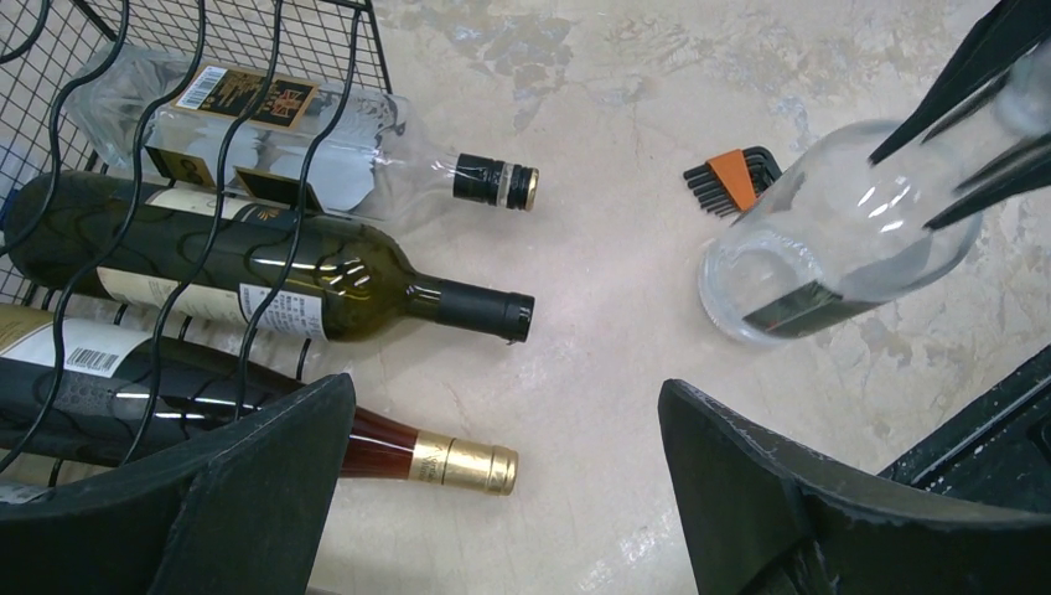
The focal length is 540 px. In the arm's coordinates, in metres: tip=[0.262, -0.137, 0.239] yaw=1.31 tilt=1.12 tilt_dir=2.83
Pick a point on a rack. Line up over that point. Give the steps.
Rack: pixel (294, 37)
Spot straight below the gripper: (482, 428)
Error right in the image: about -0.158 m
Error up in the image: about 0.294 m
Image right, in the arm's axes = (cos(yaw), sin(yaw)) = (cos(1.31), sin(1.31)) = (0.258, 0.966)
Image up, in the arm's axes = (-sin(yaw), cos(yaw)) = (-0.966, 0.258)
Move = error right * image right + error up * image up = -0.158 * (0.258, 0.966) + 0.294 * (-0.966, 0.258) = (-0.325, -0.077) m
Target = tip + move = (0.262, -0.137) + (-0.325, -0.077) = (-0.063, -0.214) m
Length of the move = sqrt((-0.325)^2 + (-0.077)^2) = 0.334 m
Lined up already (within 0.02 m)? 0.334 >= 0.02, so no
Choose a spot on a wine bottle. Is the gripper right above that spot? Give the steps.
Wine bottle: pixel (356, 285)
Spot straight below the gripper: (482, 428)
Error right in the image: about -0.076 m
Error up in the image: about 0.073 m
Image right, in the arm's axes = (cos(yaw), sin(yaw)) = (cos(1.31), sin(1.31)) = (0.258, 0.966)
Image up, in the arm's axes = (-sin(yaw), cos(yaw)) = (-0.966, 0.258)
Move = error right * image right + error up * image up = -0.076 * (0.258, 0.966) + 0.073 * (-0.966, 0.258) = (-0.090, -0.055) m
Target = tip + move = (0.262, -0.137) + (-0.090, -0.055) = (0.172, -0.192) m
Length of the move = sqrt((-0.090)^2 + (-0.055)^2) = 0.105 m
Lined up (within 0.02 m)? 0.105 >= 0.02, so no
